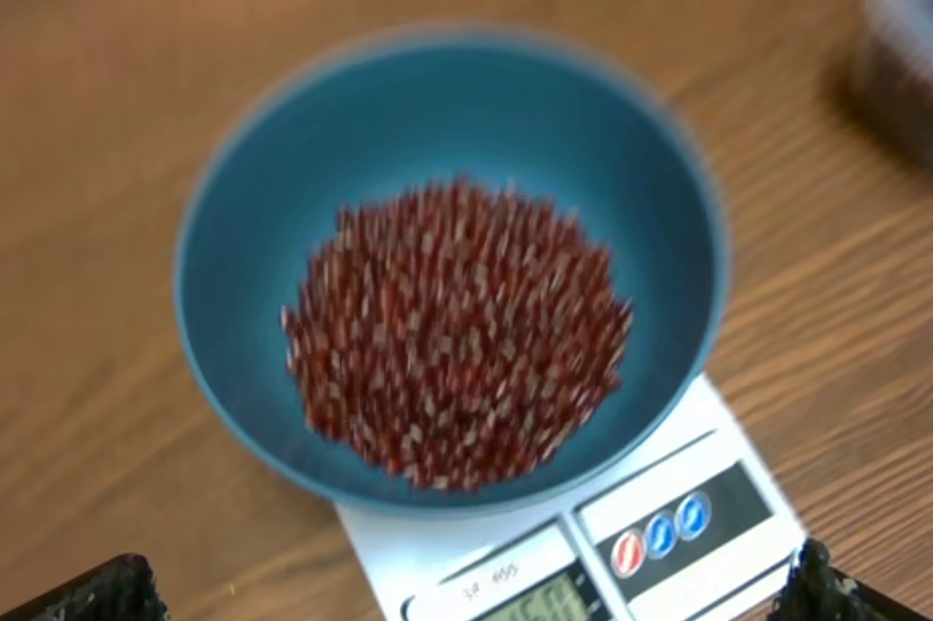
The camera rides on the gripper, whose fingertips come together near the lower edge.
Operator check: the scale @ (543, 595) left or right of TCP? right
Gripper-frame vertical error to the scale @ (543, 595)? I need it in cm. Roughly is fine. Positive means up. -11
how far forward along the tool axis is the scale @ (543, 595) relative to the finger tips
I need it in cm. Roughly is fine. 11
